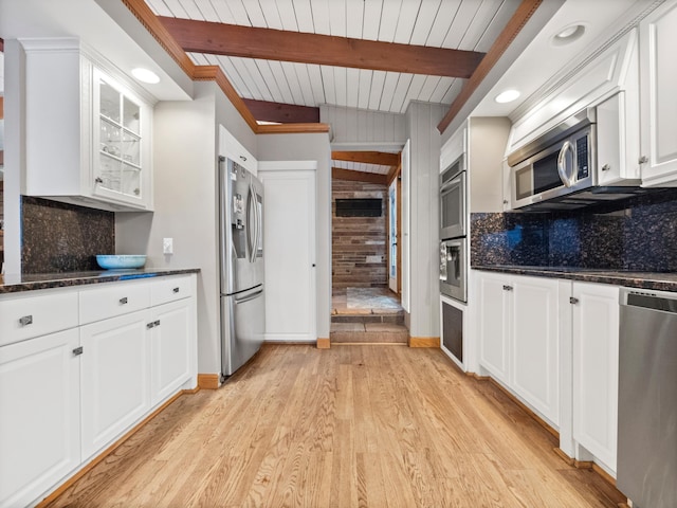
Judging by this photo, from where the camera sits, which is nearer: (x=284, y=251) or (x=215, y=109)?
(x=215, y=109)

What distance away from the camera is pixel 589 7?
1424 millimetres

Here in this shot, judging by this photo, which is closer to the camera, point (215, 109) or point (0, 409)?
point (0, 409)

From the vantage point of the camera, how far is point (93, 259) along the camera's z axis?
7.09ft

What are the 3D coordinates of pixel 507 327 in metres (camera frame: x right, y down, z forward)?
(1.11, 0.48, 2.12)

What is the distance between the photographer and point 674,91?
1366 mm

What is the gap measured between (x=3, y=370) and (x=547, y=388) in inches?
91.4

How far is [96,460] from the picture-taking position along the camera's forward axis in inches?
59.9

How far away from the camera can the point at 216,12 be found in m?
2.43

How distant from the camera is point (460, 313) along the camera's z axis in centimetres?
277

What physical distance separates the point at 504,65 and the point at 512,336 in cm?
169

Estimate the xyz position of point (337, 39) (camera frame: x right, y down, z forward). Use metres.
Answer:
(0.00, -1.72, 2.59)

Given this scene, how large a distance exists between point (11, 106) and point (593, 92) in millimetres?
3068

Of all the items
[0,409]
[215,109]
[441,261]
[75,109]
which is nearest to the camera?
[0,409]

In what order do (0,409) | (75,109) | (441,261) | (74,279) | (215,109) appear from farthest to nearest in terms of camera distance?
(441,261)
(215,109)
(75,109)
(74,279)
(0,409)

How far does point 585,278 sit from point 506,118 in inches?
68.1

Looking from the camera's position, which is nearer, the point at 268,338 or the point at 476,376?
the point at 476,376

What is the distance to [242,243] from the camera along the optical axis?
274 centimetres

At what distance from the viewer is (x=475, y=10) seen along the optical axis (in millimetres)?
2139

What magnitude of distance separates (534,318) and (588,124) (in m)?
1.07

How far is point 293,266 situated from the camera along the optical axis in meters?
3.51

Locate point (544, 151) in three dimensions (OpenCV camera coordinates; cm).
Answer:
(134, -66, 210)

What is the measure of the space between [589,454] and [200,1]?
3.56 meters
